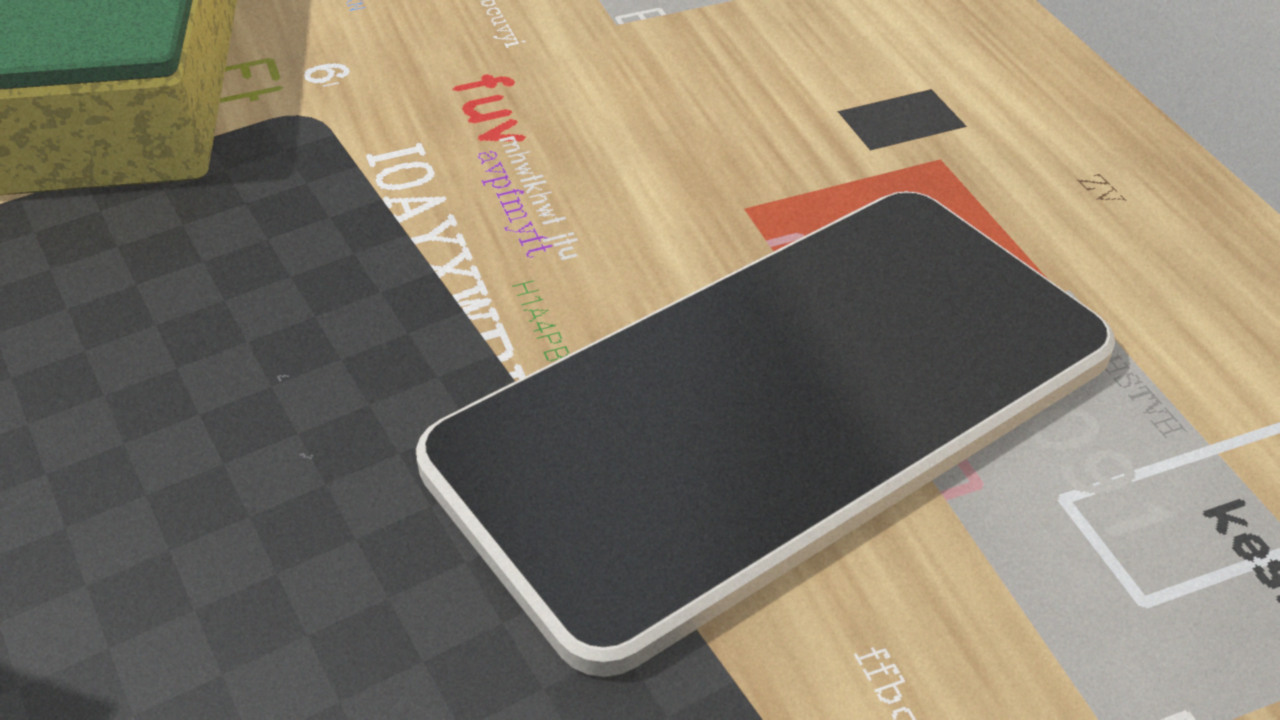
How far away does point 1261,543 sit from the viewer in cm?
27.1

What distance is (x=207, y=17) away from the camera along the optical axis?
0.375 meters

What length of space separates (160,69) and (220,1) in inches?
2.80

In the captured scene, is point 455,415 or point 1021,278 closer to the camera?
point 455,415

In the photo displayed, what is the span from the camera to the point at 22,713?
24.6cm

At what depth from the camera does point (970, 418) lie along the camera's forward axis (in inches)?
11.20

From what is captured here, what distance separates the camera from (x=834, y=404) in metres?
0.288

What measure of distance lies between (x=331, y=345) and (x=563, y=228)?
6.7cm

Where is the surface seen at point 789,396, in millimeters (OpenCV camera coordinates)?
(32, 8, 289)

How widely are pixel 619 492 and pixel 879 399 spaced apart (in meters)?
0.061

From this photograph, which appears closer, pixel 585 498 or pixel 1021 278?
pixel 585 498

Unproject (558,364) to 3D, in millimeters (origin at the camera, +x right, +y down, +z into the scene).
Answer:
(-18, 1, 297)

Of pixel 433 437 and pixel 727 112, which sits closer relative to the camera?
pixel 433 437

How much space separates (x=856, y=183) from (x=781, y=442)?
0.102 meters

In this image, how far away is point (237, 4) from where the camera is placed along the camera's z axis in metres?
0.422

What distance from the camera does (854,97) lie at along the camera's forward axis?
1.257 feet

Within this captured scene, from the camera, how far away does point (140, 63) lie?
33.0 cm
